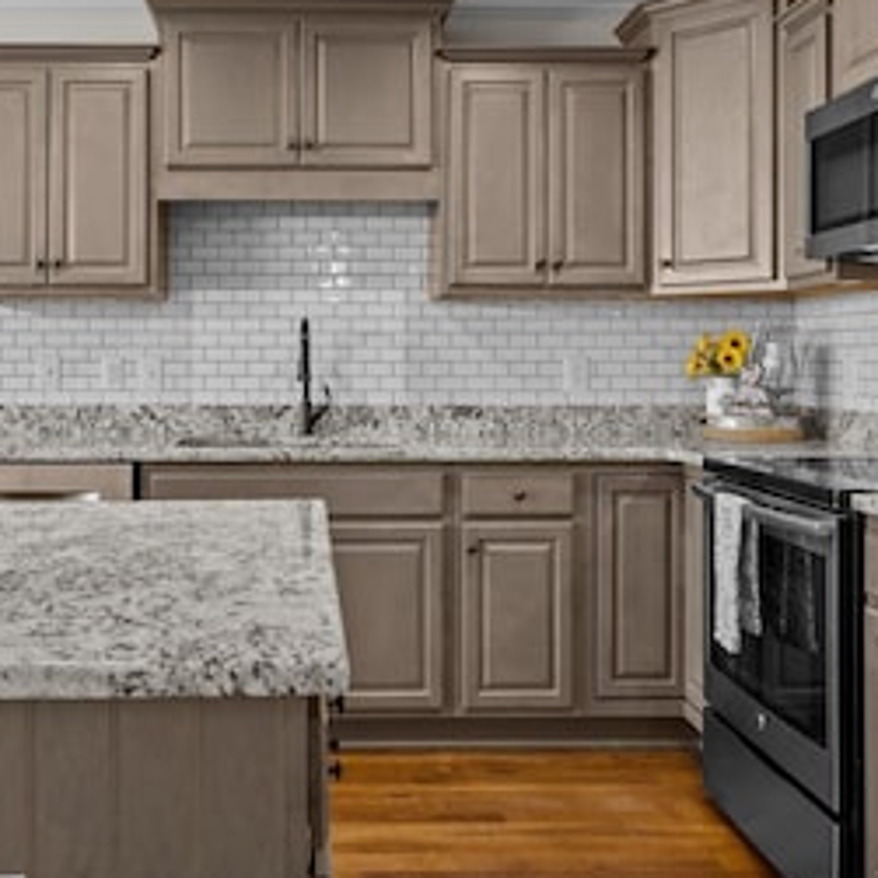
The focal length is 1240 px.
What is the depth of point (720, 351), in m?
4.137
